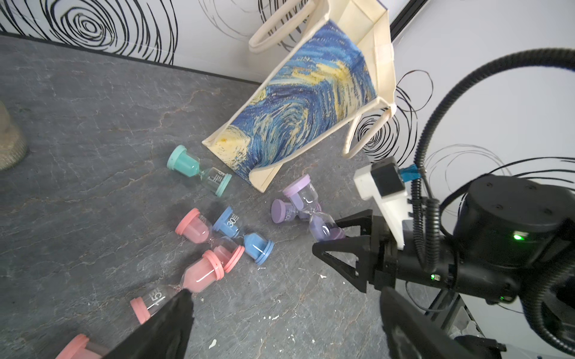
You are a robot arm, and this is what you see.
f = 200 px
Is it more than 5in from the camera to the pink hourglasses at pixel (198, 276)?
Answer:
Yes
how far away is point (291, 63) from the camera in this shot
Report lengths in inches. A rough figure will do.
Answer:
Approximately 10in
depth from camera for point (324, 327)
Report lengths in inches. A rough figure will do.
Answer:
Approximately 14in
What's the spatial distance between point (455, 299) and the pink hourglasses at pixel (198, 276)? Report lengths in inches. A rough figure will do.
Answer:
Approximately 29in
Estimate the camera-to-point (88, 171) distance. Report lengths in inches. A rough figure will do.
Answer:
Approximately 11in
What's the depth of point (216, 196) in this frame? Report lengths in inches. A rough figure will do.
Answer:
Approximately 15in
